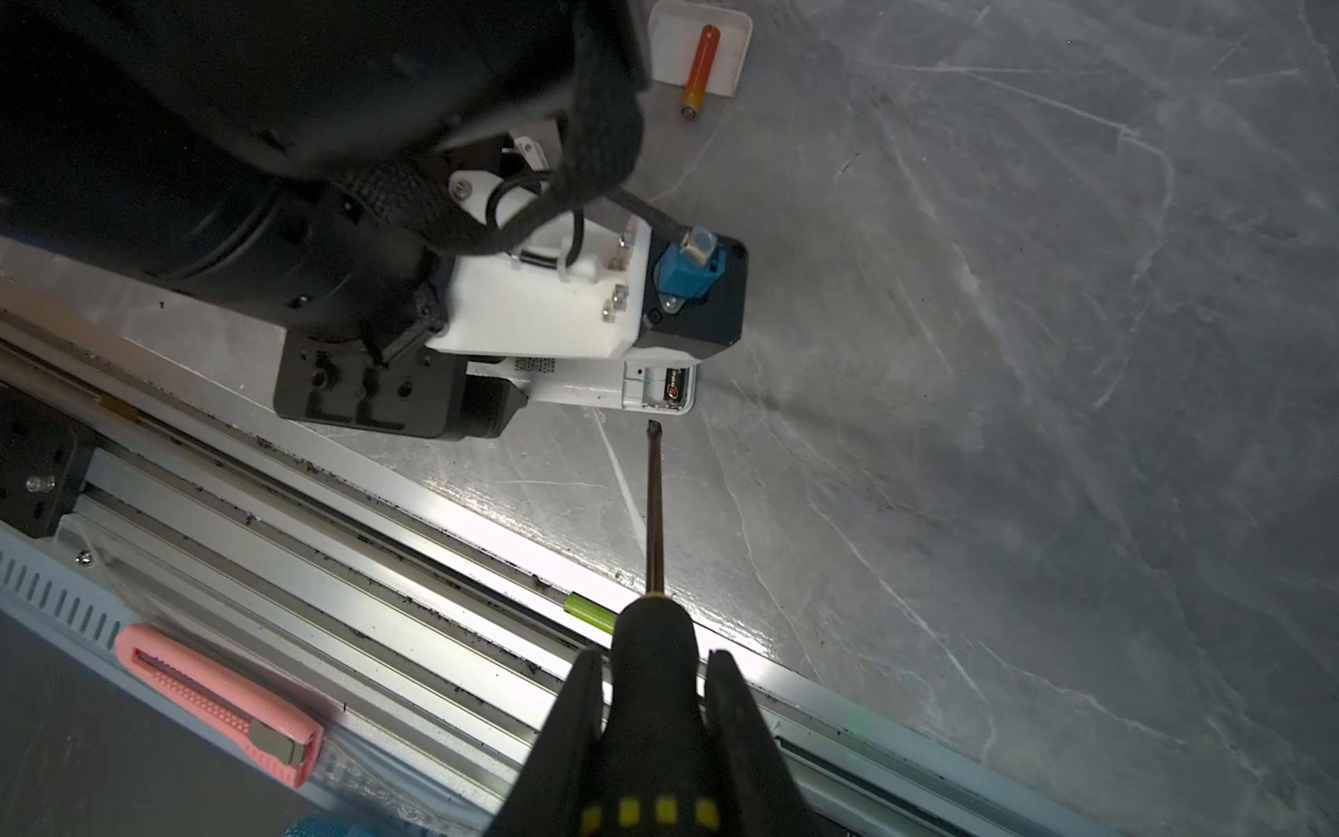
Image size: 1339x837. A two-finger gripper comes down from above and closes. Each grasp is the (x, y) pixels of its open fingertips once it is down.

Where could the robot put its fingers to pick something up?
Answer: [[201, 744], [259, 633]]

